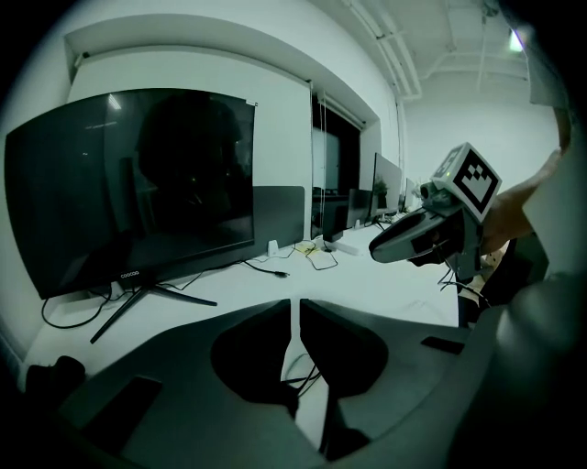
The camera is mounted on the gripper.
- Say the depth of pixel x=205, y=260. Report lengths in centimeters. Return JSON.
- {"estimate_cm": 39.1}
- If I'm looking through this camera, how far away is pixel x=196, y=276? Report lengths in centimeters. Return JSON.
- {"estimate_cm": 37.6}
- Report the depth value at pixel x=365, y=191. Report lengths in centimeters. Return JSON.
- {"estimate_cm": 87.6}
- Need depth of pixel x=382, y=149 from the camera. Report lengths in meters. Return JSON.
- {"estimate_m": 1.238}
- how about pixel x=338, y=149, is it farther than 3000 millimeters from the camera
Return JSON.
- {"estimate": false}
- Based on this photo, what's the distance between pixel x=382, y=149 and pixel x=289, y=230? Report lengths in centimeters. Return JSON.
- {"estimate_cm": 151.4}
